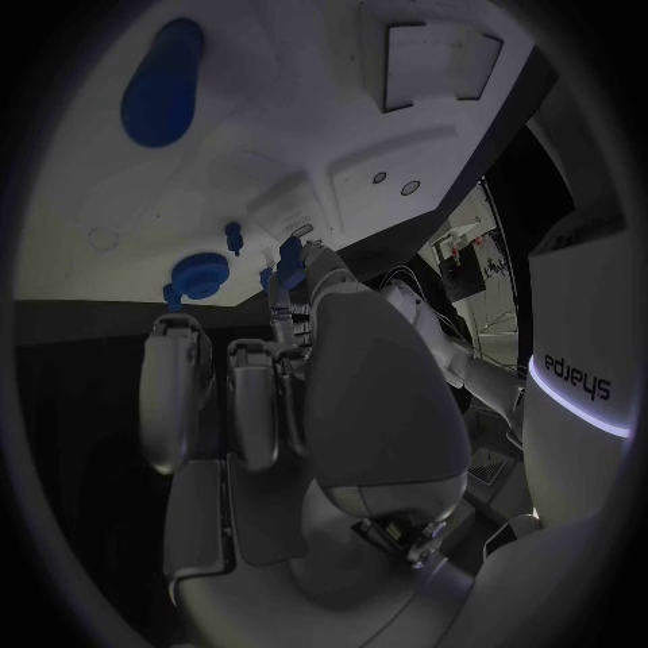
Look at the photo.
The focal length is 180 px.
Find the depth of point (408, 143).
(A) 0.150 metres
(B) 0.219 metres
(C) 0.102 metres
C
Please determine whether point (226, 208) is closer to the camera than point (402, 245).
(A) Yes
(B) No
A
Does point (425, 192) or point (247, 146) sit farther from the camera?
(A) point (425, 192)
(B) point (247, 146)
A
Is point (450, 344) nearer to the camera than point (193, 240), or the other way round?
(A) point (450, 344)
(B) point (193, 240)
B
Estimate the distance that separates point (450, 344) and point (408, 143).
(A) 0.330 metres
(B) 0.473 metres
B
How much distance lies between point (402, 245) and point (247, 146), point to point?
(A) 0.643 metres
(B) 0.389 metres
B
